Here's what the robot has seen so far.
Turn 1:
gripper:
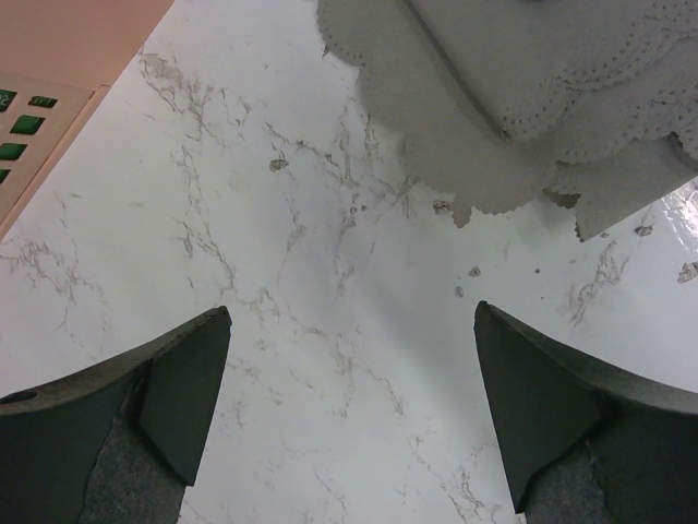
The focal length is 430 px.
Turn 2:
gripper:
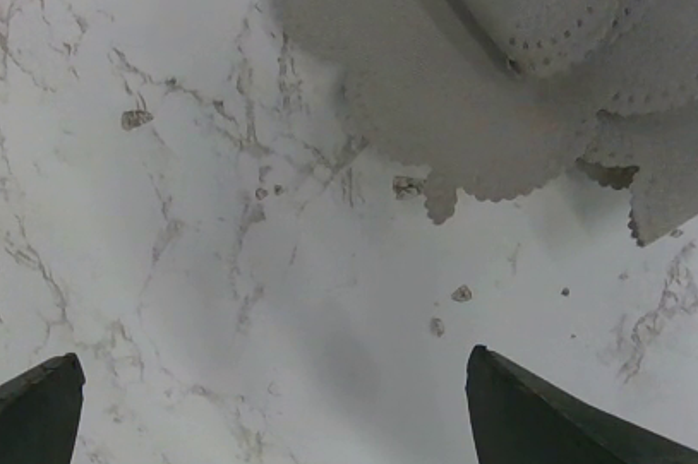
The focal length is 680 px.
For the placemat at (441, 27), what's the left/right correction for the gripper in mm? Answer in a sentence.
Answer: The sideways correction needed to align the end effector with the placemat at (441, 27) is 43 millimeters right.
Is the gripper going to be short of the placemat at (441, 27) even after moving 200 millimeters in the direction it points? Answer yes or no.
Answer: no
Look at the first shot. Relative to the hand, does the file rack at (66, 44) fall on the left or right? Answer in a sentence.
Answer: The file rack at (66, 44) lies to the gripper's left.
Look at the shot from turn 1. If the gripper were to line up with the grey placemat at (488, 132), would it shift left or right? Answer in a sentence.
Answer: Aligning the TCP with the grey placemat at (488, 132) requires a shift to the right.
